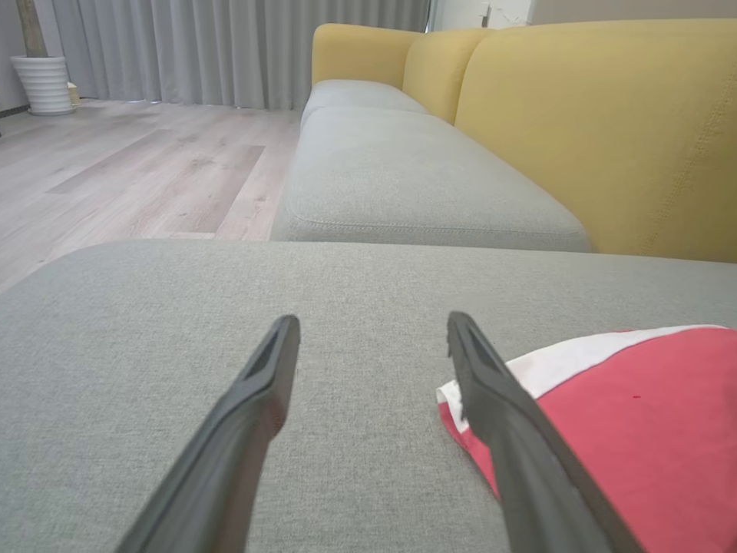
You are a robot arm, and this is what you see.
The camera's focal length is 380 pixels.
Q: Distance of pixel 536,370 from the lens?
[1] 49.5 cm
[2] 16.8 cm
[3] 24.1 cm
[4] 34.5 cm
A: [3]
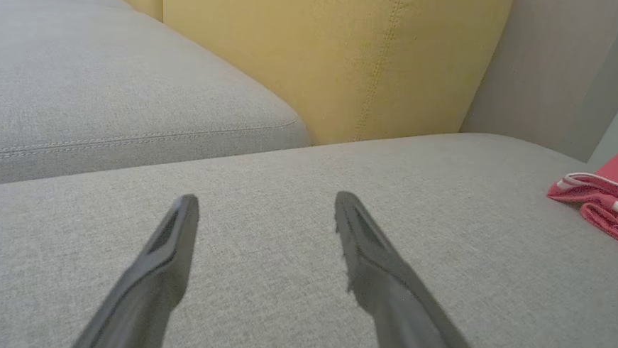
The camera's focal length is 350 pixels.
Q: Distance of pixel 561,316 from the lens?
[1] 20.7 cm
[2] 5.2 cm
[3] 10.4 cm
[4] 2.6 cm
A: [1]
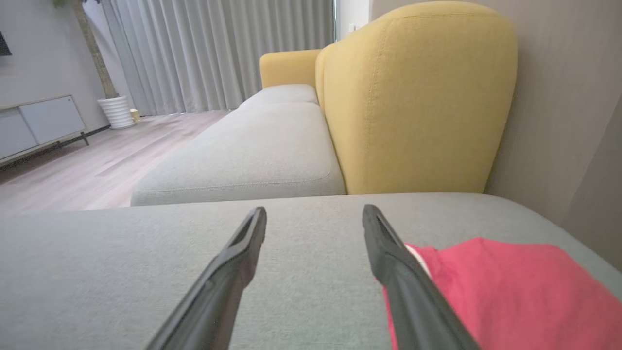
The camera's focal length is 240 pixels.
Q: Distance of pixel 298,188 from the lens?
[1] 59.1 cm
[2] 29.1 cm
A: [1]
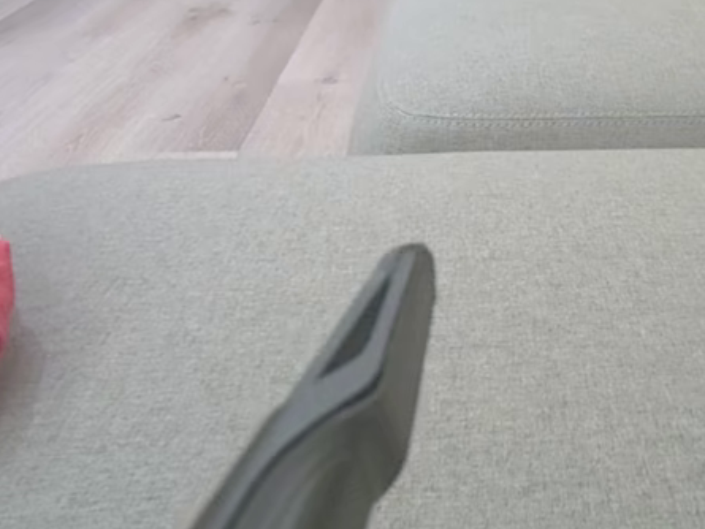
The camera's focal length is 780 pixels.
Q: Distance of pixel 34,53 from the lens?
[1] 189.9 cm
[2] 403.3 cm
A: [1]
